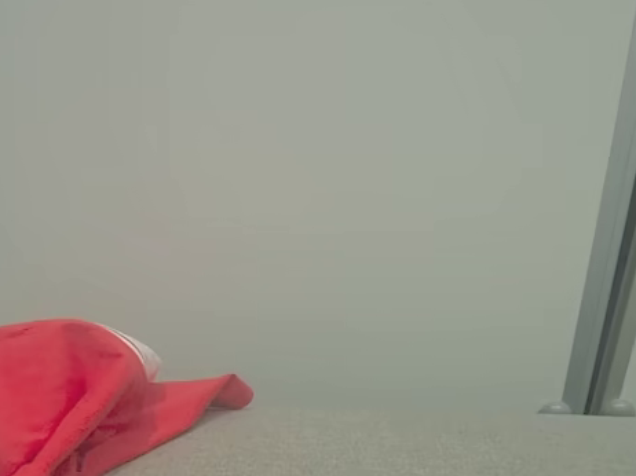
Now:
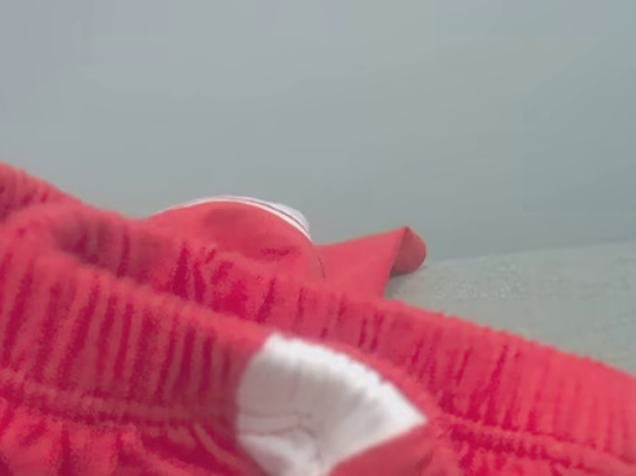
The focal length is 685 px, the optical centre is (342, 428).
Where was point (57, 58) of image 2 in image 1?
[36, 251]
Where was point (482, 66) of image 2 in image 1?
[350, 297]
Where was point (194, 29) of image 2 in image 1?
[141, 246]
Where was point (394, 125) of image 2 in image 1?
[284, 331]
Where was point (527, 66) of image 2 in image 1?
[383, 300]
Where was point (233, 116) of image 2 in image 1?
[162, 309]
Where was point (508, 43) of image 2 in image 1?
[369, 283]
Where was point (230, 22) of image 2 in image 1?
[168, 244]
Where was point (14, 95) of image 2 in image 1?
out of view
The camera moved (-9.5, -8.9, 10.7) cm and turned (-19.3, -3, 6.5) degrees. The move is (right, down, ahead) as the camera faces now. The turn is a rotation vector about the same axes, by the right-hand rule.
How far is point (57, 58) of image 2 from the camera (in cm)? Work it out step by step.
In image 1: (36, 251)
Lens distortion: too large to triangulate
Estimated depth ~ 53.1 cm
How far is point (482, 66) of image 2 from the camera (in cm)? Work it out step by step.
In image 1: (350, 297)
Lens distortion: small
With the camera's turn undone = (350, 297) rotated by (19.3, 3, -6.5) degrees = (358, 28)
Parallax in x = 358 - 482 = -124 px
Pixels from centre = 358 - 342 = 16 px
Depth = (focal length * move right - pixels from centre * move ahead) / parallax = (685 * (-9.5) - 16 * 10.7) / (-124) = (-6507.5 - 171.2) / (-124) = -6678.7 / (-124) = 53.9 cm
